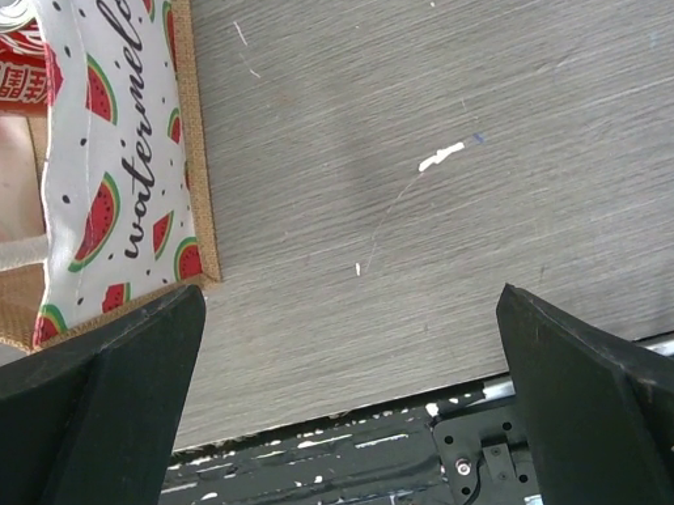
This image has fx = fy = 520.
Find the depth of the spot at (213, 317).
Answer:
37.0 cm
How far into the scene is the spot at (280, 58), counting from the camera?
Answer:
32.5 cm
Say the depth of the spot at (579, 220).
Answer:
31.2 cm
